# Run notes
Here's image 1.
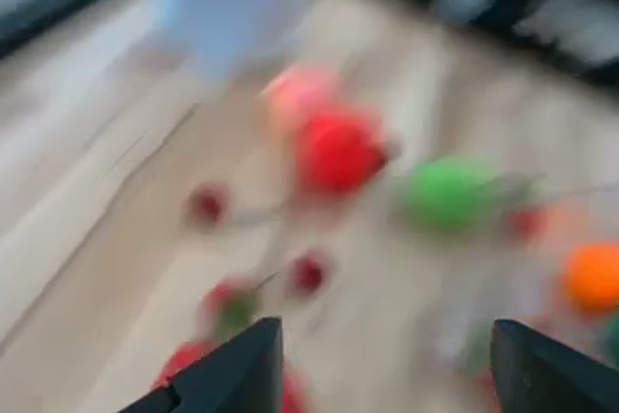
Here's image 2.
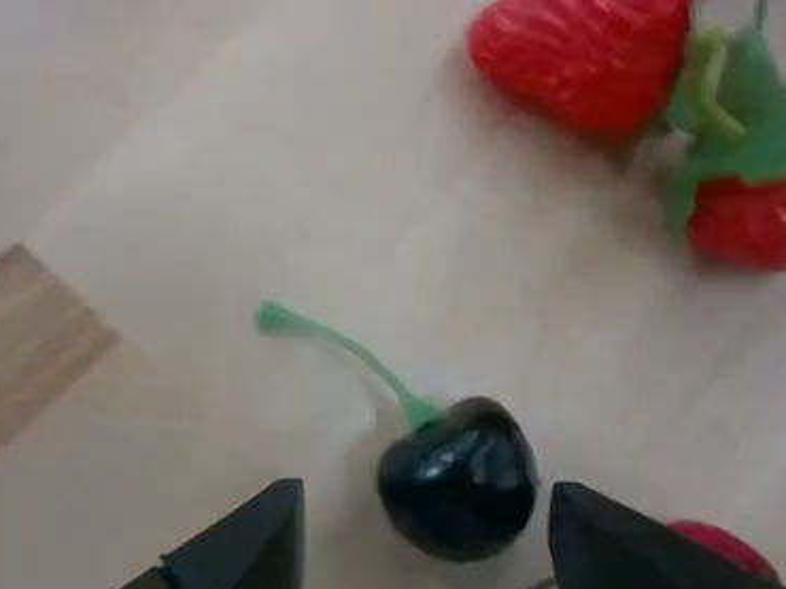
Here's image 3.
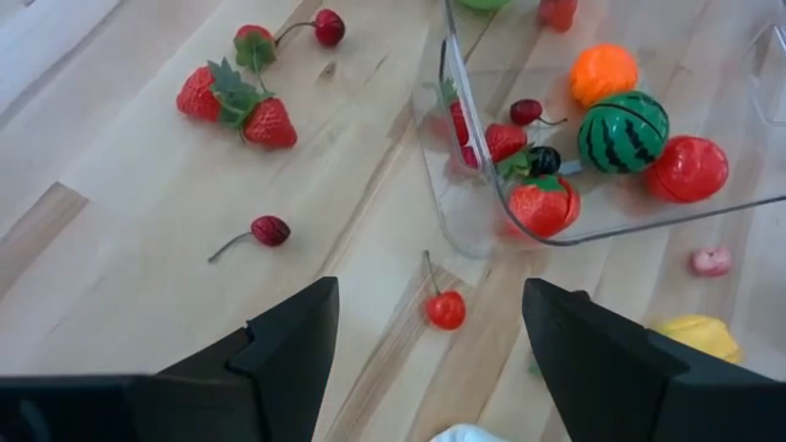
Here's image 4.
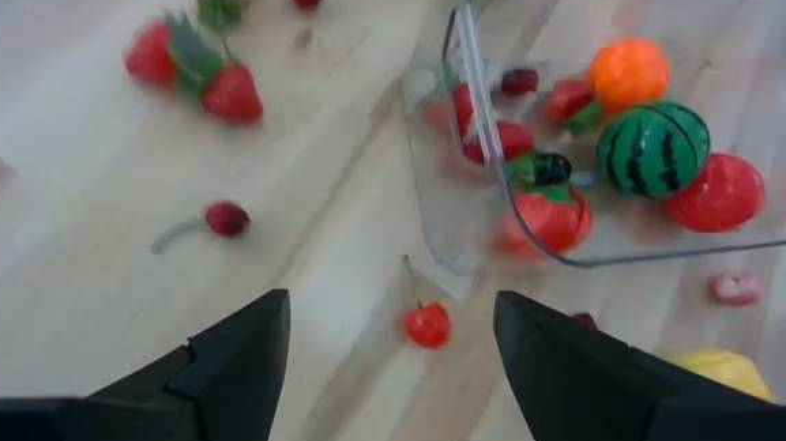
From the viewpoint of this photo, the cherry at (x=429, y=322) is 243 millimetres away.
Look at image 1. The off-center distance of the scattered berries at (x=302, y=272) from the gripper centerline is 33 millimetres left.
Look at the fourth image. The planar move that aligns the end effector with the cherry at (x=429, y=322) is 31 millimetres right and 75 millimetres down.
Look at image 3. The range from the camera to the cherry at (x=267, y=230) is 245 millimetres.
